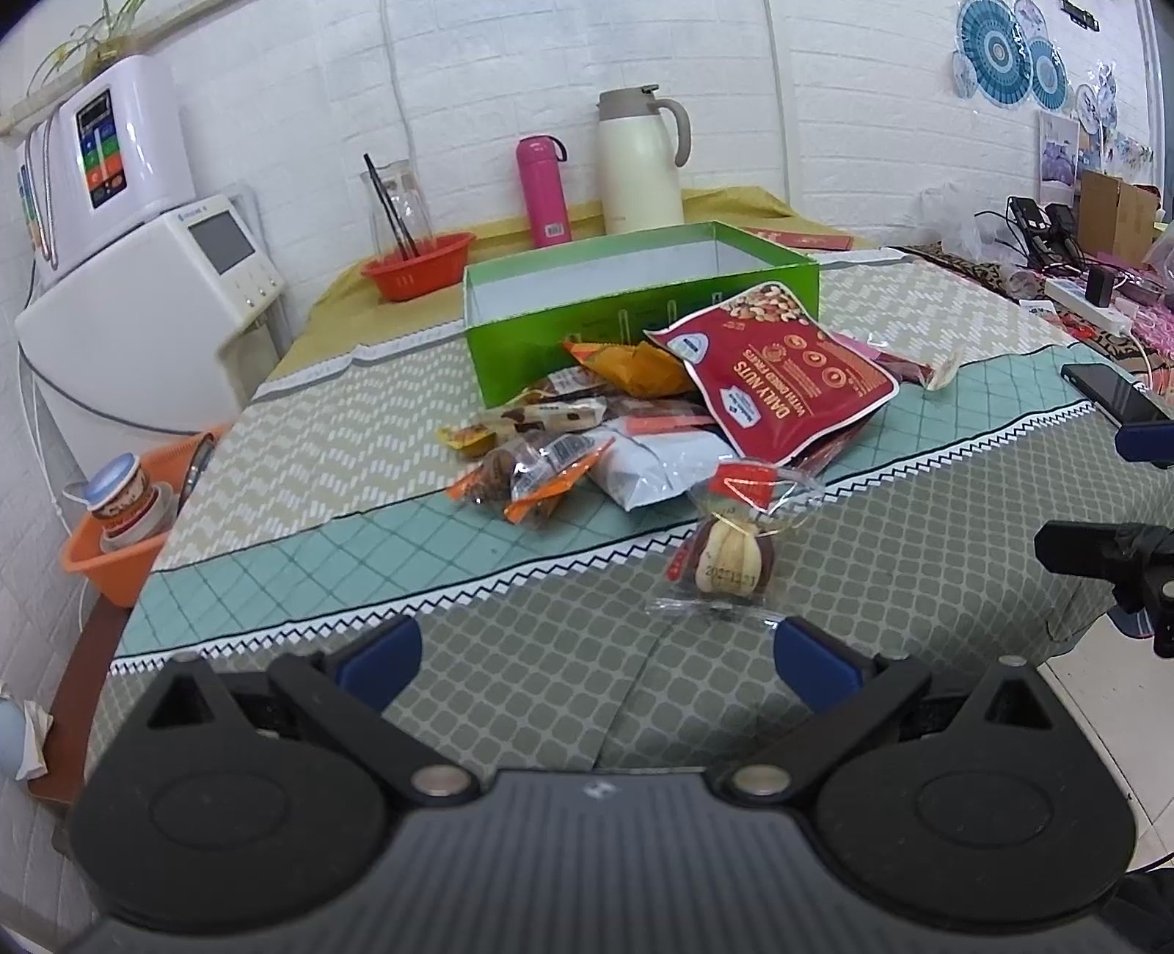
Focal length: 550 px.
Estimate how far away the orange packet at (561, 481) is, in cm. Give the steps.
Real size: about 5.8 cm
Opposite edges: (506, 519), (601, 455)
Size in the image = sqrt((601 - 506)^2 + (519 - 455)^2) = 115 px
Depth = focal length * real size / size in the image = 550 * 5.8 / 115 = 27.7 cm
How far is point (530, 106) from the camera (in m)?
0.74
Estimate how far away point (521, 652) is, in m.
0.23
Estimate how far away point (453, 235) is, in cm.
80.5
